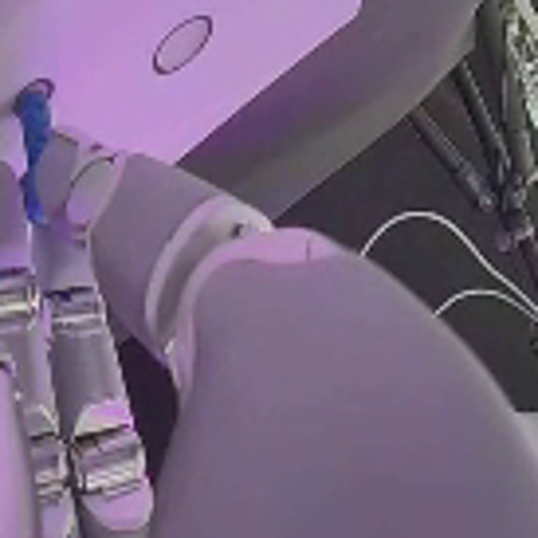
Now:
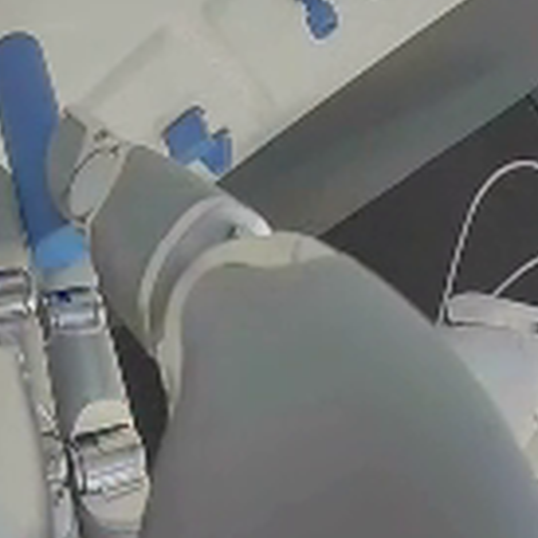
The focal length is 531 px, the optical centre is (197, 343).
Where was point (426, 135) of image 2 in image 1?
[290, 183]
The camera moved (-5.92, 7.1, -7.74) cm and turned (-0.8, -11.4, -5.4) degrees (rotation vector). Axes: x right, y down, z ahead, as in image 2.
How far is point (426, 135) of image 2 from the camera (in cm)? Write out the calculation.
In image 1: (290, 183)
Lens distortion: too large to triangulate
Depth by eye: about 55.9 cm
